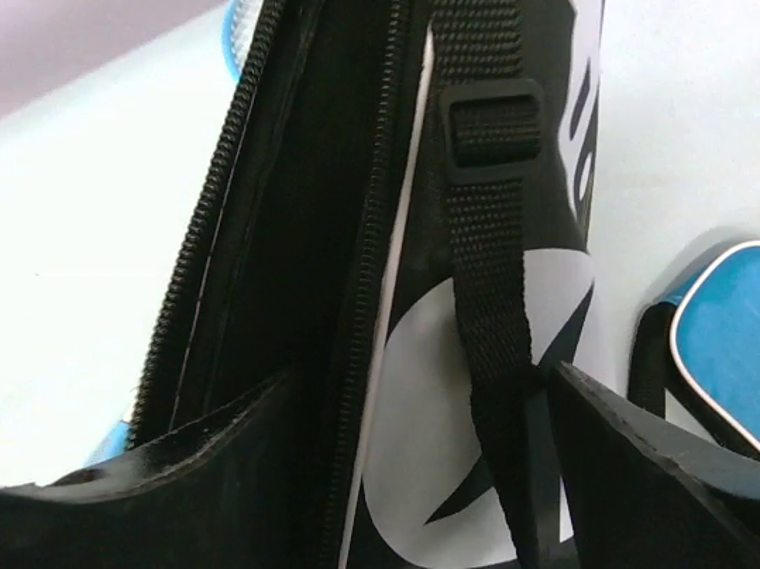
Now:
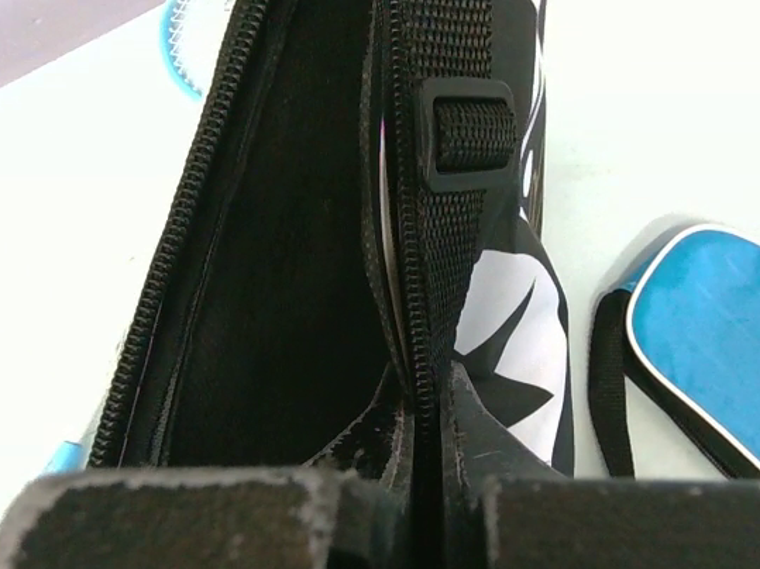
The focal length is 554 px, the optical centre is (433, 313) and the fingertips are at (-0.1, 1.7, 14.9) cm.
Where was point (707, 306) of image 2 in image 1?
[754, 324]
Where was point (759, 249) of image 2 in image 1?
out of view
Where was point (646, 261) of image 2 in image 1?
[693, 275]
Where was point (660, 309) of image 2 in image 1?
[705, 324]
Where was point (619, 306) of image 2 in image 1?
[663, 318]
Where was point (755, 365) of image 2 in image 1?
out of view
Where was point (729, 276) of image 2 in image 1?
out of view
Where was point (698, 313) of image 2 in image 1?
[745, 330]
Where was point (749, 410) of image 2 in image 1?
out of view
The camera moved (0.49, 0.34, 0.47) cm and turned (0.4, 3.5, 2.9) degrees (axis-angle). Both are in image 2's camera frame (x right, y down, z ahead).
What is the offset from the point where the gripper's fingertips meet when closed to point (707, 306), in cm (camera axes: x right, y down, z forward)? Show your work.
In image 1: (754, 324)
Lens distortion: small
Corrected for the turn = (754, 324) rotated by (-0.4, -3.5, -2.9) degrees = (711, 313)
Disparity in y = 313 - 306 = 7 px, too small to triangulate
Depth ≈ 28.9 cm
Right of the camera = (x - centre x) * depth / focal length = (707 - 433) * 28.9 / 554 = 14.3 cm
Down from the camera = (y - centre y) * depth / focal length = (306 - 313) * 28.9 / 554 = -0.4 cm
From the fingertips = (right, down, depth) - fingertips = (14.3, -0.4, 28.9) - (-0.1, 1.7, 14.9) = (14.4, -2.1, 14.0) cm
If I closed now, would that point be between the fingertips? no
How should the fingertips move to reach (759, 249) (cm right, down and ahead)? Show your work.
In image 1: out of view, so can't triangulate
Depth ≈ 30.0 cm
Right of the camera ≈ 17.9 cm
Down from the camera ≈ -3.5 cm
From the fingertips = (right, down, depth) - fingertips = (17.9, -3.5, 30.0) - (-0.1, 1.7, 14.9) = (18.0, -5.2, 15.1) cm
If I closed now, would that point be between the fingertips? no
